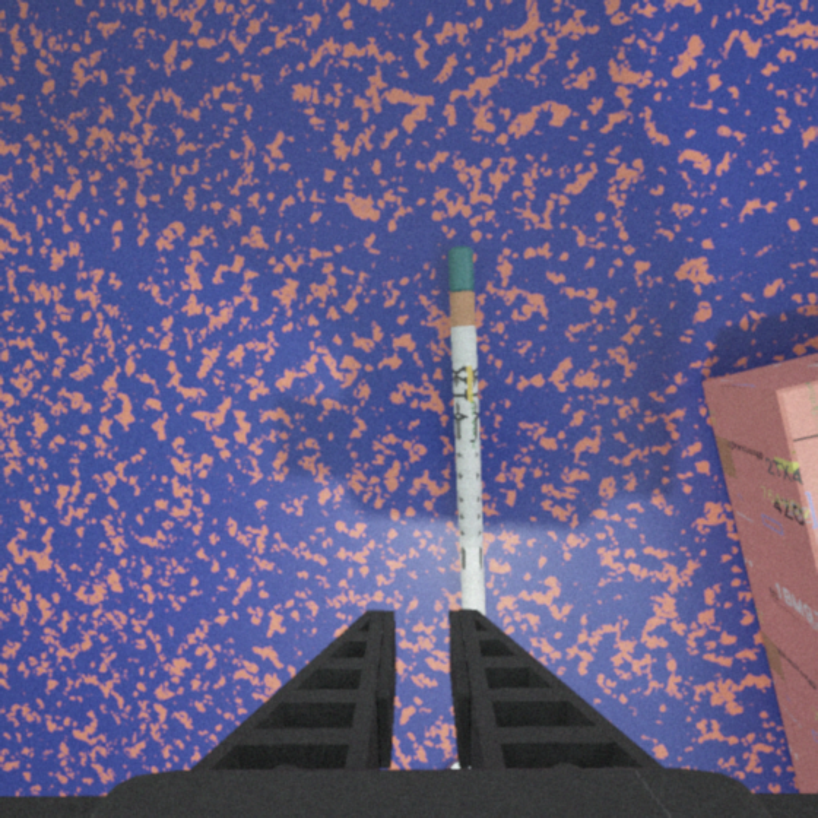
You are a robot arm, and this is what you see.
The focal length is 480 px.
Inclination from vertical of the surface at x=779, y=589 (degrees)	0
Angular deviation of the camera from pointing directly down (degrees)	10
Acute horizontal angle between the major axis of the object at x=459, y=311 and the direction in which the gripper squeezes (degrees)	88
